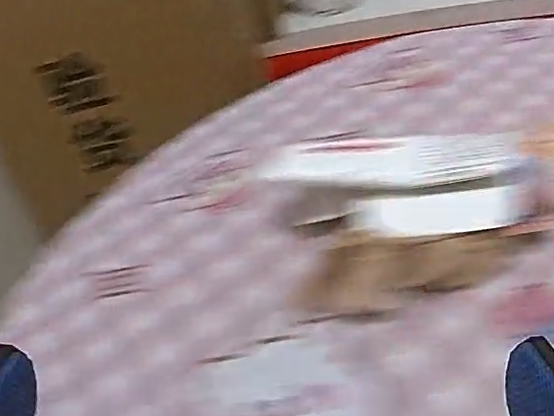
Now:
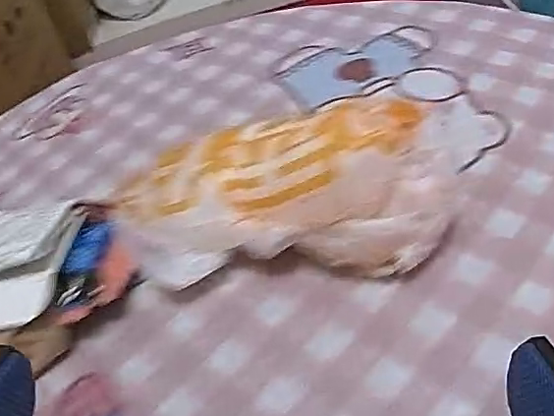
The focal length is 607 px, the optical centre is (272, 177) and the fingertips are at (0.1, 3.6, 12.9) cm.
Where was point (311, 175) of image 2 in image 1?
out of view
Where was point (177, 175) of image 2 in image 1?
out of view
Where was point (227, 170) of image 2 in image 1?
out of view
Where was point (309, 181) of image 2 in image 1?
out of view
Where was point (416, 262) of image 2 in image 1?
out of view
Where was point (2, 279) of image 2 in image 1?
[453, 191]
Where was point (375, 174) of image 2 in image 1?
out of view
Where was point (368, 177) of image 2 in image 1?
out of view
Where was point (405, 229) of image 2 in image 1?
out of view
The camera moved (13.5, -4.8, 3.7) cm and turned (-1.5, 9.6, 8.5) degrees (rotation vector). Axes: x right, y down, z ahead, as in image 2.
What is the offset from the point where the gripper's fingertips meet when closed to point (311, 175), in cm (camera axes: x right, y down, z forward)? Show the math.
In image 1: out of view, so can't triangulate
Estimated depth ≈ 18.8 cm
Right of the camera = (x - centre x) · depth / focal length = (311 - 272) · 18.8 / 607 = 1.2 cm
Down from the camera = (y - centre y) · depth / focal length = (175 - 177) · 18.8 / 607 = -0.1 cm
Offset = (right, down, depth) - fingertips = (1.2, -0.1, 18.8) - (0.1, 3.6, 12.9) = (1.1, -3.7, 5.9) cm
If I closed now, would that point be between the fingertips? no
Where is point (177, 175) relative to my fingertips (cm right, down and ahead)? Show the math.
In image 1: out of view, so can't triangulate
Estimated depth ≈ 22.3 cm
Right of the camera = (x - centre x) · depth / focal length = (177 - 272) · 22.3 / 607 = -3.5 cm
Down from the camera = (y - centre y) · depth / focal length = (175 - 177) · 22.3 / 607 = -0.1 cm
Offset = (right, down, depth) - fingertips = (-3.5, -0.1, 22.3) - (0.1, 3.6, 12.9) = (-3.6, -3.7, 9.4) cm
If I closed now, would that point be between the fingertips? no
